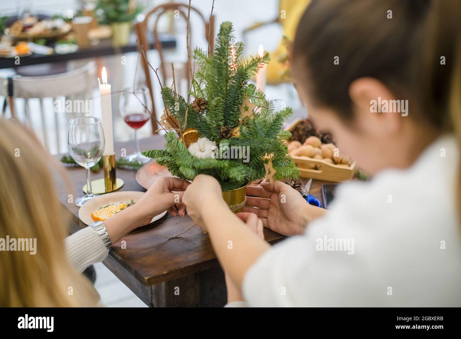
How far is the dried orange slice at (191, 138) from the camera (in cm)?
100.0
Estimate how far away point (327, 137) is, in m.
1.529
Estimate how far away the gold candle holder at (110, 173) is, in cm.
127.6
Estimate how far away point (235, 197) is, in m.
0.993
